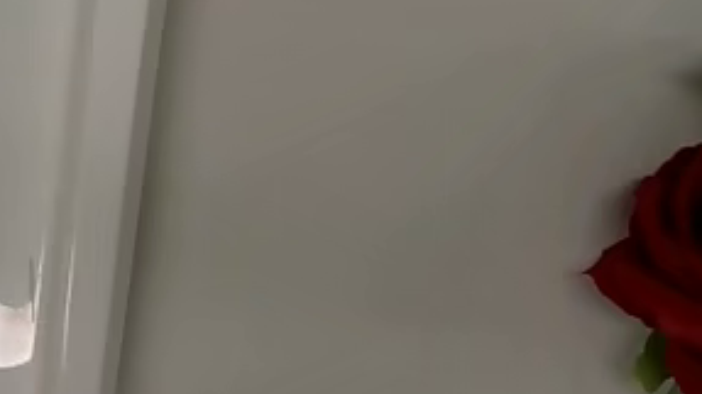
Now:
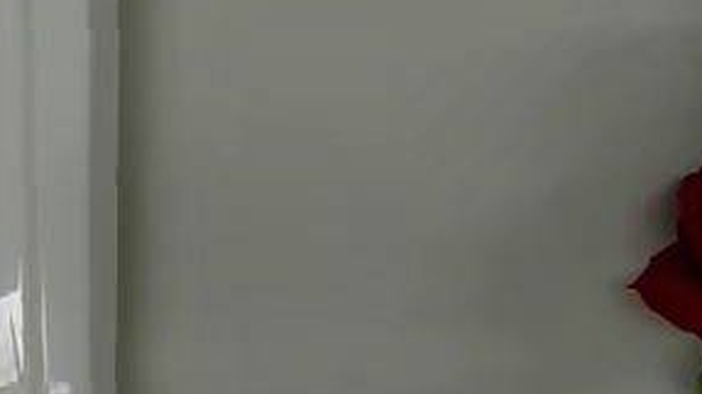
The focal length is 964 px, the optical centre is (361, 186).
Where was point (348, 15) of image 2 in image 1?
[362, 9]
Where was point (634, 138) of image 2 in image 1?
[599, 141]
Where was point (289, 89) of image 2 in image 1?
[303, 70]
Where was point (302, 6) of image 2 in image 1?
out of view
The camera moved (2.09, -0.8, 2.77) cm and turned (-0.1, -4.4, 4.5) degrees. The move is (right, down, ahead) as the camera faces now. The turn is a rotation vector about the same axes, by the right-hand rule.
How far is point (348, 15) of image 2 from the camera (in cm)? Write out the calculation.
Same point in image 1: (362, 9)
Lens distortion: small
Without the rotation = (362, 9) rotated by (0.1, 4.4, -4.5) degrees = (422, 4)
Shift in x = 422 - 348 = 74 px
Pixels from centre = 422 - 361 = 61 px
Depth = (focal length × move right - pixels from centre × move ahead) / shift = (964 × 2.09 - 61 × 2.77) / 74 = (2014.76 - 168.97) / 74 = 1845.79 / 74 = 24.9 cm
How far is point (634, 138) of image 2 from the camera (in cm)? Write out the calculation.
Same point in image 1: (599, 141)
Lens distortion: small
Without the rotation = (599, 141) rotated by (0.1, 4.4, -4.5) degrees = (675, 116)
Shift in x = 675 - 634 = 41 px
Pixels from centre = 675 - 361 = 314 px
Depth = (focal length × move right - pixels from centre × move ahead) / shift = (964 × 2.09 - 314 × 2.77) / 41 = (2014.76 - 869.78) / 41 = 1144.98 / 41 = 27.9 cm
